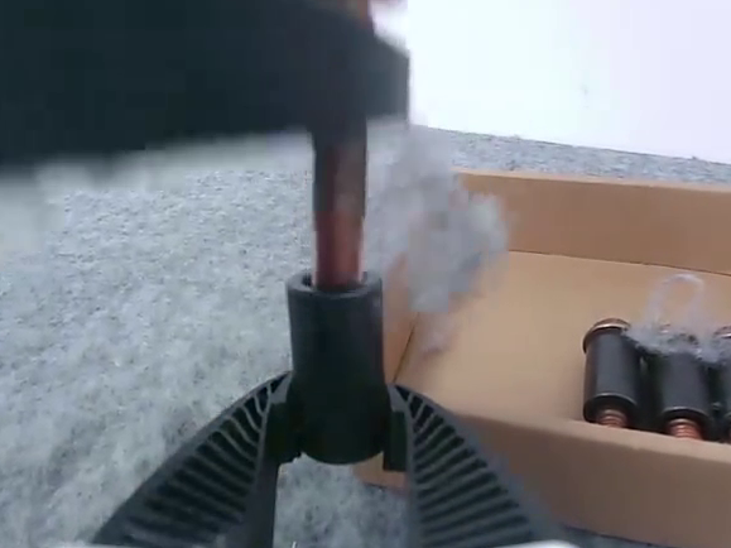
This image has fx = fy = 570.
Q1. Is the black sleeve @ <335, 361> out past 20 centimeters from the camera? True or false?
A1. false

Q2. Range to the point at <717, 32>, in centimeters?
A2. 33.4

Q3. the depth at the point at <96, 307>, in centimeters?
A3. 27.1

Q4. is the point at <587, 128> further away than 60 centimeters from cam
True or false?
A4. false

